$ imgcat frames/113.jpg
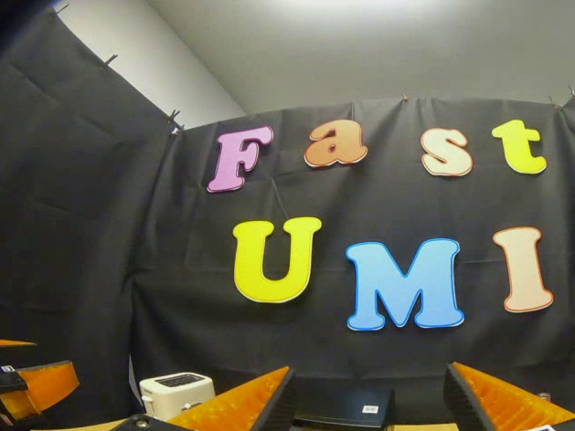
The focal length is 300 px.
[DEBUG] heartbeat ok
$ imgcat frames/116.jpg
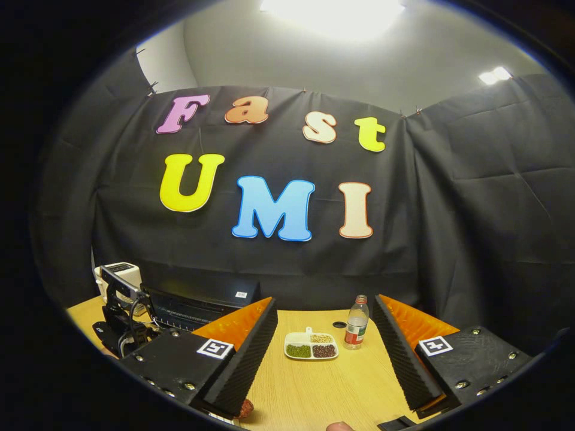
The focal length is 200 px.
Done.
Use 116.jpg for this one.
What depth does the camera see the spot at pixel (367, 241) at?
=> 30.5 inches
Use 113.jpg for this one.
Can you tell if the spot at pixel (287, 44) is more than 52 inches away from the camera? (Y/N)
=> Y
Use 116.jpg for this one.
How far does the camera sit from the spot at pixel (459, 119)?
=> 22.9 inches
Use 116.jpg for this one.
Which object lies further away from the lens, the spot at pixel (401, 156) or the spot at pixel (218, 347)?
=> the spot at pixel (401, 156)
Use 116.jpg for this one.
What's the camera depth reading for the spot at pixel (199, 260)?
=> 28.7 inches
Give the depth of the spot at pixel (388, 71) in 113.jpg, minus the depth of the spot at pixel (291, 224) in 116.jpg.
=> 41.1 inches
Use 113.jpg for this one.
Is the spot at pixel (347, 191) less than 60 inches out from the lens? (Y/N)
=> Y
